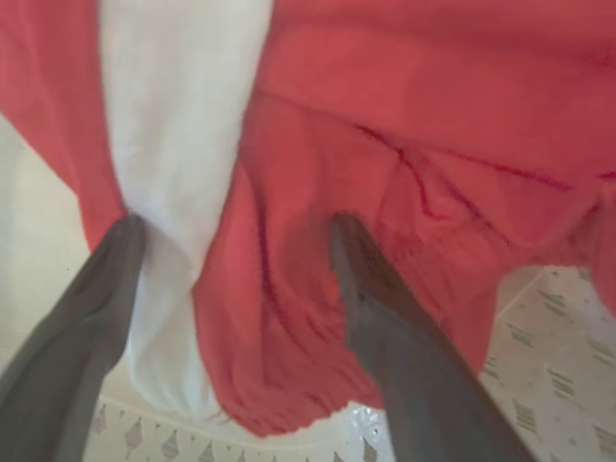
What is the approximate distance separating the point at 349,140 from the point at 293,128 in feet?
0.04

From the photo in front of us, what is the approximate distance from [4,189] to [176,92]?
0.07m

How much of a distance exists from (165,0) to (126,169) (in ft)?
0.12

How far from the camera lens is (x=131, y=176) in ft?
0.32

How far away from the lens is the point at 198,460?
17.4 centimetres

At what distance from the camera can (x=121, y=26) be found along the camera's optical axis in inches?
3.29

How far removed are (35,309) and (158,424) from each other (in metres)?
0.06

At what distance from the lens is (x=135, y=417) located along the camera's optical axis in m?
0.17

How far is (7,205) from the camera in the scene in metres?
0.13

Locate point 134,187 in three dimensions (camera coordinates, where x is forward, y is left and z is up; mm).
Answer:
(99, 38, 9)

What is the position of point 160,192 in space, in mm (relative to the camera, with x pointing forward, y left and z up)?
(99, 32, 8)

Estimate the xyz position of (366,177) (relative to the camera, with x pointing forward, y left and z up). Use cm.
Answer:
(10.4, -1.3, 1.2)

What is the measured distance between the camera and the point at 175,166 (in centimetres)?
9.7

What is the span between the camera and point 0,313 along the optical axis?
144mm

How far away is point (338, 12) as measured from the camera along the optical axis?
87mm

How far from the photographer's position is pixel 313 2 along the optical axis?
0.282 feet
